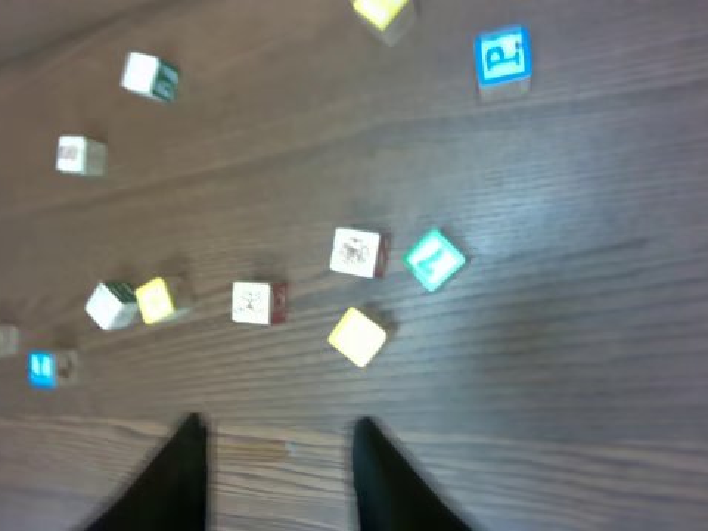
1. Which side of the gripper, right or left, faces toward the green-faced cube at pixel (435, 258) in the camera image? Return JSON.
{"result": "right"}
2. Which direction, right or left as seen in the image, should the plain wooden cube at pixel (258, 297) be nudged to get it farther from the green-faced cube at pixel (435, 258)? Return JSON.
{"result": "left"}
